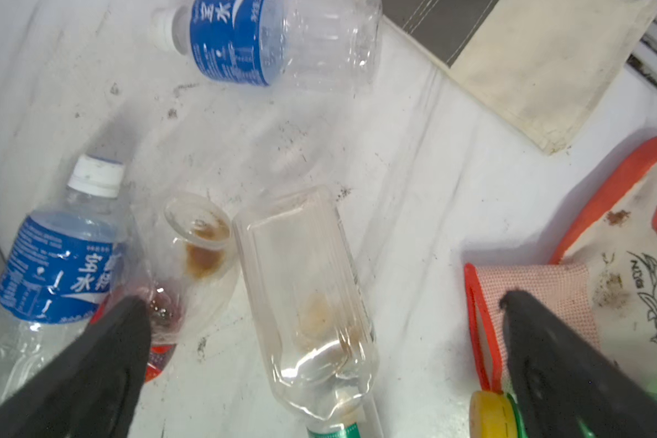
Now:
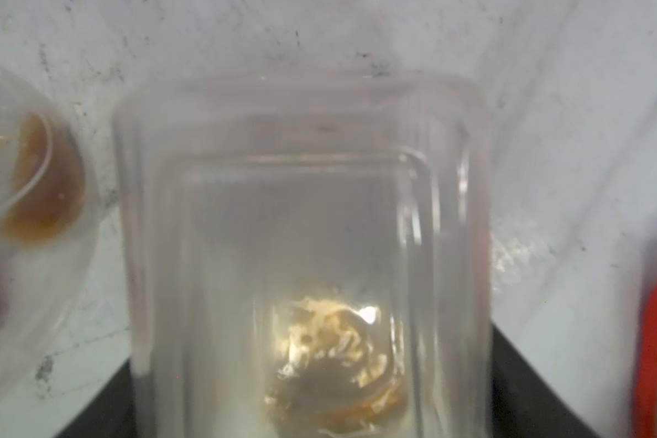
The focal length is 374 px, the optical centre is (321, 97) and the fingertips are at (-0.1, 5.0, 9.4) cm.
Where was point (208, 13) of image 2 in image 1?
[275, 170]
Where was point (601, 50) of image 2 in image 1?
[428, 173]
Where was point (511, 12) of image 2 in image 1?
[392, 161]
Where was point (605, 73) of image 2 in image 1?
[432, 182]
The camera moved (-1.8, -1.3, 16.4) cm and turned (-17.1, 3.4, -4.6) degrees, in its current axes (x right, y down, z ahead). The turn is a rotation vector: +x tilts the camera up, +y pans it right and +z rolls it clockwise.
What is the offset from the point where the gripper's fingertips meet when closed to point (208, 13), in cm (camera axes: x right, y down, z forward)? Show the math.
Same point in image 1: (275, 170)
Lens distortion: small
Without the rotation = (275, 170) rotated by (17.1, -3.4, 4.6) degrees = (252, 53)
Parallax in x = 252 − 208 = 44 px
Pixels from centre = 252 − 321 = -69 px
Depth = (focal length × move right − pixels from centre × move ahead) ÷ parallax = (374 × (-1.8) − (-69) × 16.4) ÷ 44 = (-673.2 − (-1131.6)) ÷ 44 = 458.4 ÷ 44 = 10.4 cm
Right of the camera = (x − centre x) × depth ÷ focal length = (208 − 321) × 10.4 ÷ 374 = -3.1 cm
Down from the camera = (y − centre y) × depth ÷ focal length = (13 − 97) × 10.4 ÷ 374 = -2.3 cm
Offset = (right, down, depth) − fingertips = (-3.1, -2.3, 10.4) − (-0.1, 5.0, 9.4) = (-3.0, -7.3, 1.0) cm
Between the fingers? no
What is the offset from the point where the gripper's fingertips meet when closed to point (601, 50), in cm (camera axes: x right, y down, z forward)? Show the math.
Same point in image 1: (428, 173)
Lens distortion: small
Without the rotation = (428, 173) rotated by (17.1, -3.4, 4.6) degrees = (401, 67)
Parallax in x = 401 − 601 = -200 px
Pixels from centre = 401 − 321 = 80 px
Depth = (focal length × move right − pixels from centre × move ahead) ÷ parallax = (374 × (-1.8) − 80 × 16.4) ÷ (-200) = (-673.2 − 1312) ÷ (-200) = -1985.2 ÷ (-200) = 9.9 cm
Right of the camera = (x − centre x) × depth ÷ focal length = (601 − 321) × 9.9 ÷ 374 = 7.4 cm
Down from the camera = (y − centre y) × depth ÷ focal length = (50 − 97) × 9.9 ÷ 374 = -1.2 cm
Offset = (right, down, depth) − fingertips = (7.4, -1.2, 9.9) − (-0.1, 5.0, 9.4) = (7.5, -6.2, 0.5) cm
Between the fingers? no
